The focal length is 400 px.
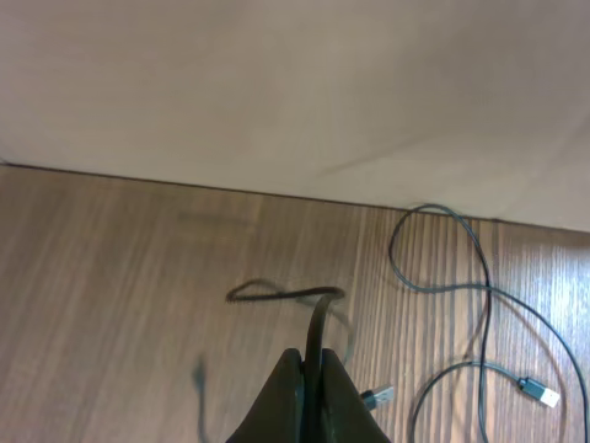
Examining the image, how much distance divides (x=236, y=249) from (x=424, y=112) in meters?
0.268

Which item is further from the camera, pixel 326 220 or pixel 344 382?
pixel 326 220

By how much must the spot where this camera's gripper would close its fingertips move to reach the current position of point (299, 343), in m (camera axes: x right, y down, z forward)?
(0.001, 0.092, 0.317)

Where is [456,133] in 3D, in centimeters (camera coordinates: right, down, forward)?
(11.5, -6.2, 27.7)

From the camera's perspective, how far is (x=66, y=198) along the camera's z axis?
51.9cm

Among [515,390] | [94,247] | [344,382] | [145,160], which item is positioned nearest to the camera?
[344,382]

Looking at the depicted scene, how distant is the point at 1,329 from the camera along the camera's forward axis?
0.475 metres

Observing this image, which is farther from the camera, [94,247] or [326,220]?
[94,247]

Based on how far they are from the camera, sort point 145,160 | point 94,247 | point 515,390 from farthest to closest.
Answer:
1. point 94,247
2. point 145,160
3. point 515,390

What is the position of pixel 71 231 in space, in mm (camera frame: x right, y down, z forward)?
(-275, 13, 501)

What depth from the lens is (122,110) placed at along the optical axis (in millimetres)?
342

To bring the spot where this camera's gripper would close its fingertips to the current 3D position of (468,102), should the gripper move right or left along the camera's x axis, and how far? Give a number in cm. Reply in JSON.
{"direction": "right", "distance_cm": 10.5}

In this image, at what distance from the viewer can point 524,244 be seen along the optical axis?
405 mm

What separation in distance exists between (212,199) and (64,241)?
0.628 feet

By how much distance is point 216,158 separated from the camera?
40.0 centimetres

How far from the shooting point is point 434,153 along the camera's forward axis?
1.015ft

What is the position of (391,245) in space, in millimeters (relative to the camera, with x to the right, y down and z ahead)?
(104, 26, 426)

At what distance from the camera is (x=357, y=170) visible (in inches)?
14.33

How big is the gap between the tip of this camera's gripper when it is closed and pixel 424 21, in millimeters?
174

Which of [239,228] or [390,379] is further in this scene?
[239,228]

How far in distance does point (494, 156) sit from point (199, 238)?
32.2 centimetres

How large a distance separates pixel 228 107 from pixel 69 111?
6.38 inches

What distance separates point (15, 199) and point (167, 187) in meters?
0.211

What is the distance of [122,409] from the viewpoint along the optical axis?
422 millimetres

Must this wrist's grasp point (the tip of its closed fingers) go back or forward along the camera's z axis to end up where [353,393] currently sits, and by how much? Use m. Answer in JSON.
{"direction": "back", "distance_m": 0.026}

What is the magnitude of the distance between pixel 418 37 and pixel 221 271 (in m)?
0.326

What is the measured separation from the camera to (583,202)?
1.109 feet
